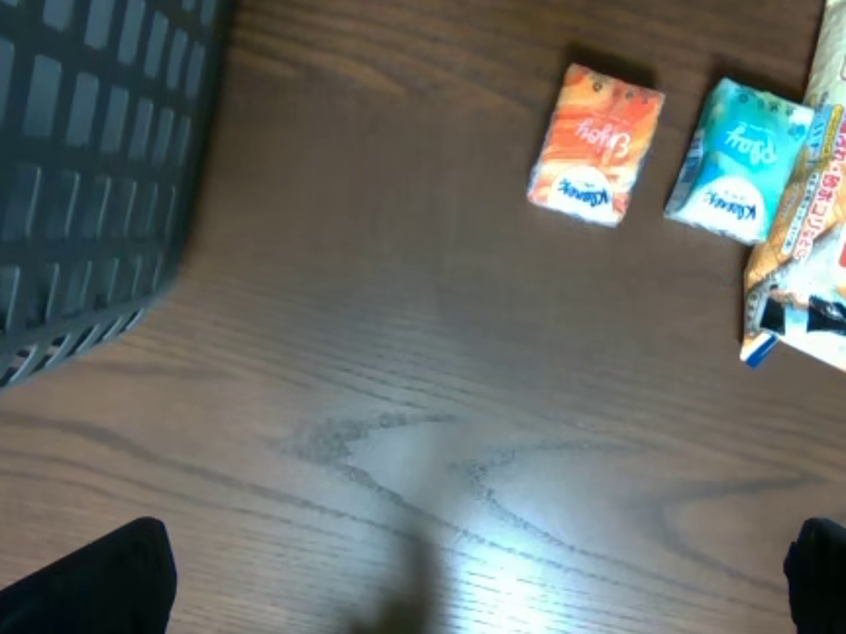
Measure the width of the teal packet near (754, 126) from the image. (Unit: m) It measures about 0.051 meters.
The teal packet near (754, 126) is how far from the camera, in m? The camera is 0.325 meters from the teal packet near (754, 126).
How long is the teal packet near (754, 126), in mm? Probably 74 millimeters.
